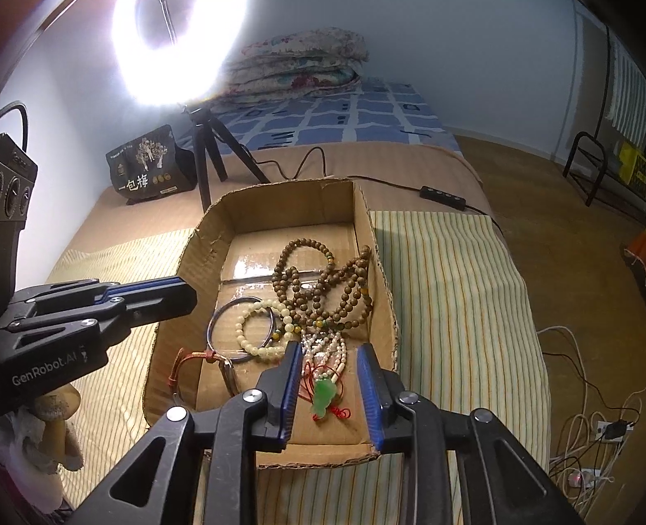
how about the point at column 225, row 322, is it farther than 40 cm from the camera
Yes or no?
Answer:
No
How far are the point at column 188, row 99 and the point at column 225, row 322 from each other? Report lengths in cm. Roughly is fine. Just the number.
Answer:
32
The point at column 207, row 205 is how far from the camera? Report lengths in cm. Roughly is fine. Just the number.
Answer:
37
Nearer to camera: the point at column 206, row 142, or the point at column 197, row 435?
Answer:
point at column 197, row 435
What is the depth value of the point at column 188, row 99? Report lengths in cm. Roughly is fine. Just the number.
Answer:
28
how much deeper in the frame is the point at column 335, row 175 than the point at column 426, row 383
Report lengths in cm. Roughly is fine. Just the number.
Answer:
22
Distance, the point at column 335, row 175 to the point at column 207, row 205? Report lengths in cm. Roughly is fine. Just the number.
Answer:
21
